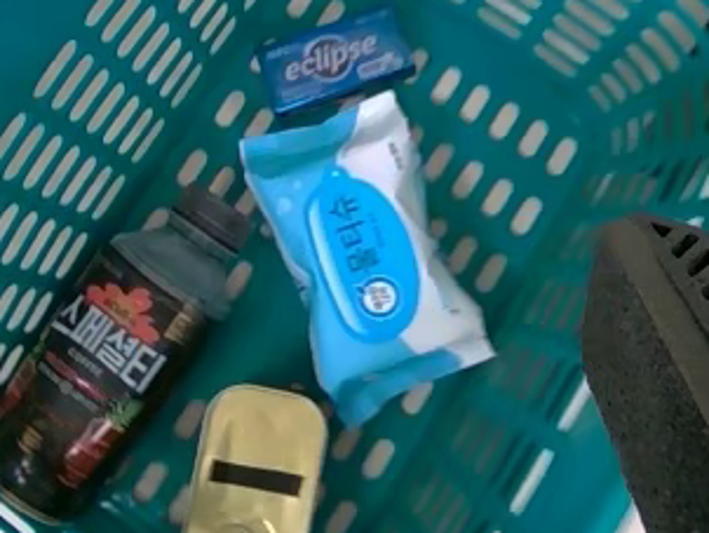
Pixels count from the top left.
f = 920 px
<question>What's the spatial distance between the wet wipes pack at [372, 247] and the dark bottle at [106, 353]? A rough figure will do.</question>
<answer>128 millimeters</answer>
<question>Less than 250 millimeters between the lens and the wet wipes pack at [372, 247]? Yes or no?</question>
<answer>no</answer>
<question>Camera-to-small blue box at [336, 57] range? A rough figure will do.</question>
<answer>461 millimeters</answer>
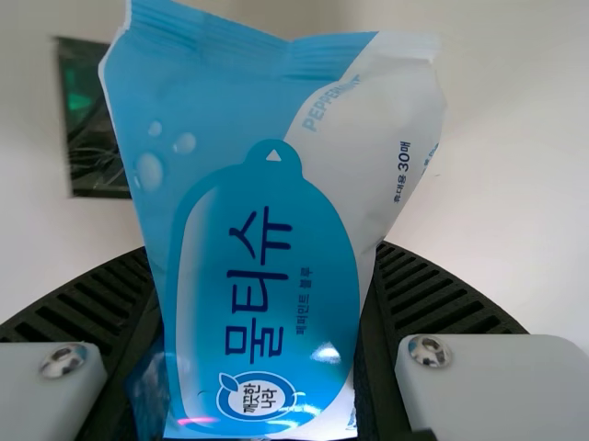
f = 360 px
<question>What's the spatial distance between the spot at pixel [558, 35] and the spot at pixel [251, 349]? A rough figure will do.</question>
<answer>178 millimeters</answer>
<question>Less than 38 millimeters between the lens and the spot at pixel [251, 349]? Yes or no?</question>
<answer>no</answer>
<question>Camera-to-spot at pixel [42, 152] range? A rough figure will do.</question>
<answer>132 millimeters</answer>
